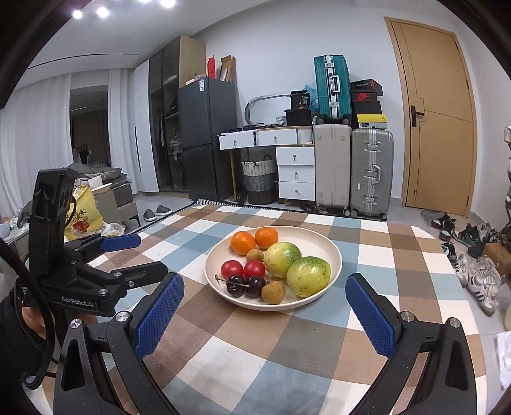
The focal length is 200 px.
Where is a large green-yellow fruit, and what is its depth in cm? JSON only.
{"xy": [279, 257], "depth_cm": 27.4}
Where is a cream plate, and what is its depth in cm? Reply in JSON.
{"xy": [311, 242], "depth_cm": 37.0}
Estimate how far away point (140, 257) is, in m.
0.374
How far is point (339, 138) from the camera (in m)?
1.511
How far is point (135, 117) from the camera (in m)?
2.701
